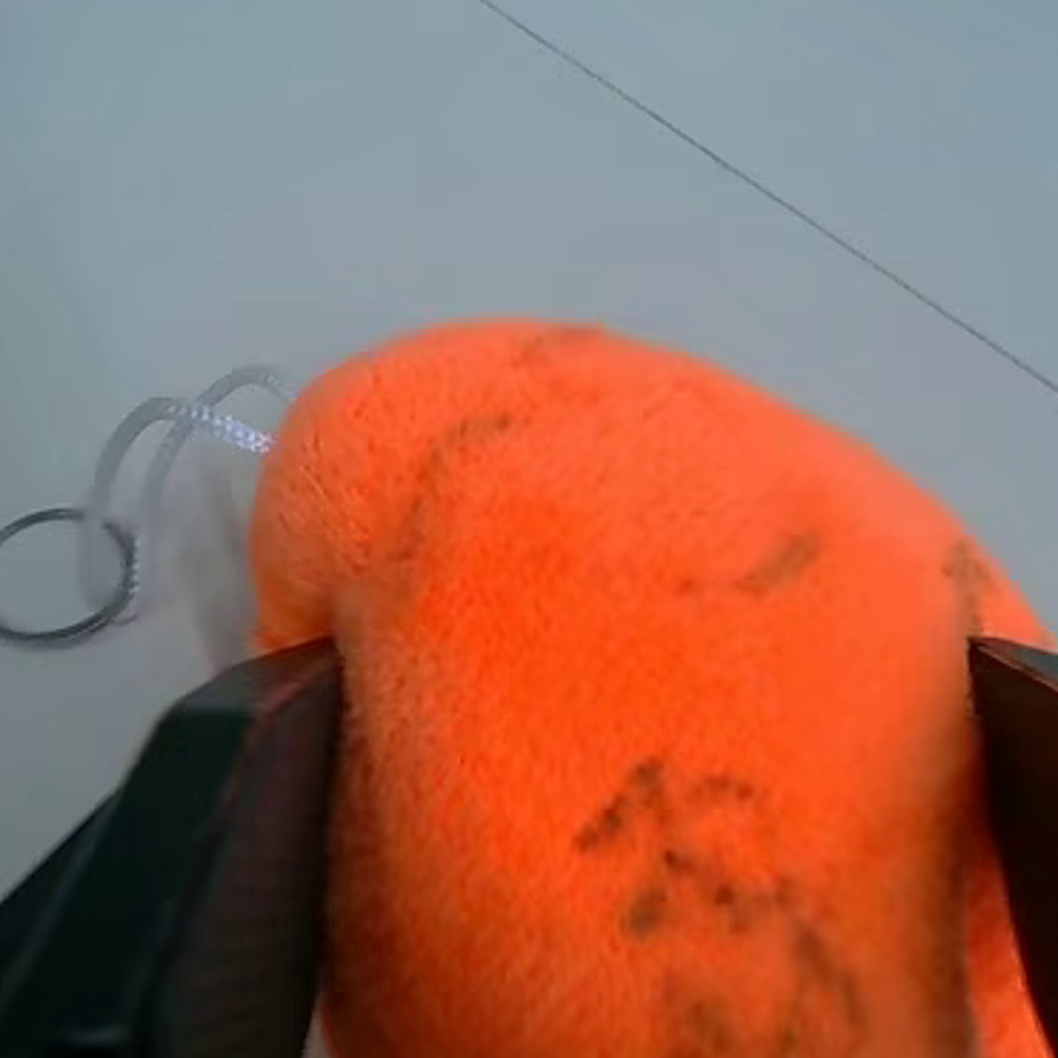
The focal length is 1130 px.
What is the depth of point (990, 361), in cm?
21.2
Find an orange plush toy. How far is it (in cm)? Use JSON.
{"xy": [676, 1002], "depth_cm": 7.1}
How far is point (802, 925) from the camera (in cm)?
7.5
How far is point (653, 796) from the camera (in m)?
0.077
